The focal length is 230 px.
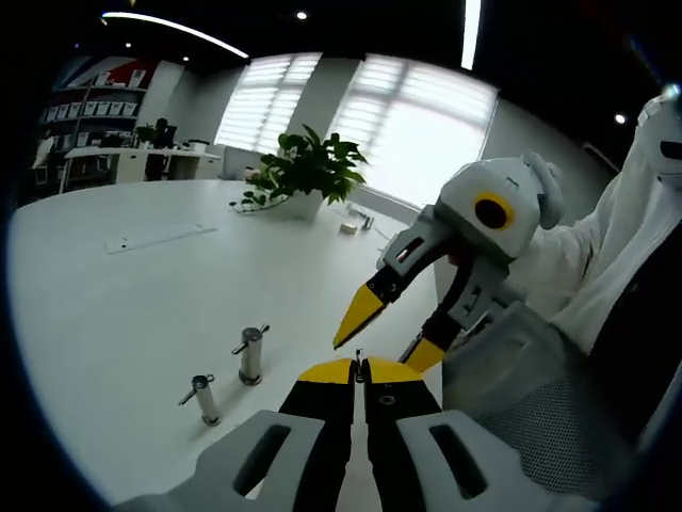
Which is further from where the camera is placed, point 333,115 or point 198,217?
point 333,115

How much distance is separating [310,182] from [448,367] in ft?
2.33

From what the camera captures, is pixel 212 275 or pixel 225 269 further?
pixel 225 269

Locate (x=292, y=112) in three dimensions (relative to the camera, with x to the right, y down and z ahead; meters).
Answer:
(-0.852, -2.001, 2.491)

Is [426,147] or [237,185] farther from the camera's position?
[426,147]

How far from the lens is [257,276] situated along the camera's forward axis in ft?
1.25

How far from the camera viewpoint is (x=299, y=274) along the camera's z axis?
0.45 metres

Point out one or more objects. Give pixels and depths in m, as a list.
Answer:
- potted plant [306, 172]: 0.772 m

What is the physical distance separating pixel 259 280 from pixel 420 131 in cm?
242.3

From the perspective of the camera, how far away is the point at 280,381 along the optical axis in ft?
0.69

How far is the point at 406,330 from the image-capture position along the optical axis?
0.40 meters

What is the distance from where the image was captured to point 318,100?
2306 mm

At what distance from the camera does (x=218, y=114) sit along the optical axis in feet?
9.50

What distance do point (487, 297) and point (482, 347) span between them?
0.666ft

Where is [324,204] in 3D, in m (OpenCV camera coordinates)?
(-0.195, -0.354, 1.375)

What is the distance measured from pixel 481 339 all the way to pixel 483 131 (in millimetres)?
2523

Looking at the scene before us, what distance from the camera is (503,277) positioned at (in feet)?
0.49

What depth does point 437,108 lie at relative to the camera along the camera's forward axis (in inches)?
77.96
